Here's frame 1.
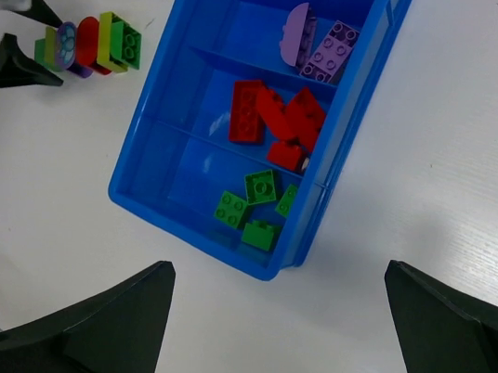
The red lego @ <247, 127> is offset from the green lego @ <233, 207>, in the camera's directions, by 15 mm to the right, 82 mm up and 3 mm back.
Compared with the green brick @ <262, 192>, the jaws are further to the right in the image.
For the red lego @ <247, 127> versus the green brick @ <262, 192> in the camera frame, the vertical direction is up.
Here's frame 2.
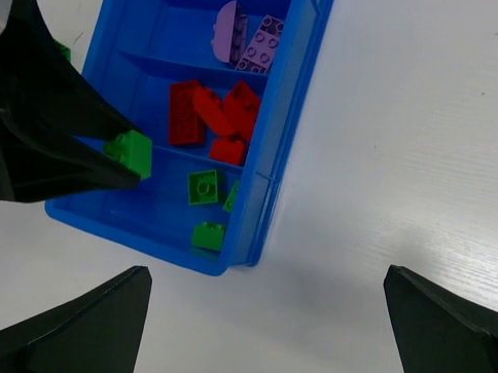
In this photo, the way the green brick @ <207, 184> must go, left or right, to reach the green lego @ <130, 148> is left.
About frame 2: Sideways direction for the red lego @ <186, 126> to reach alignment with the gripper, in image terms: right.
